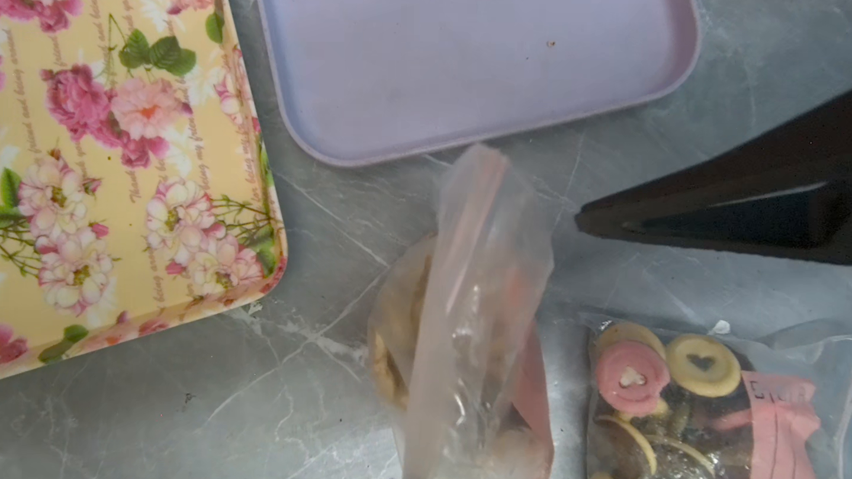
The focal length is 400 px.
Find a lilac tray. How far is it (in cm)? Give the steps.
Location: (441, 37)
Edge pixels: (268, 46), (698, 46)
Span in pixels = 698 - 268 = 430 px
True span ≈ 22.7 cm
Depth = focal length × true span / span in pixels = 400 × 22.7 / 430 = 21.1 cm
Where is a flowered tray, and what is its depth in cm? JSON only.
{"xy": [66, 217], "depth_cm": 19.8}
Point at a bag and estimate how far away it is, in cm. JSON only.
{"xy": [717, 466], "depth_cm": 17.5}
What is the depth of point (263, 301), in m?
0.20
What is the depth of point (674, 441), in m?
0.18
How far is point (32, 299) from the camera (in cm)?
19.6
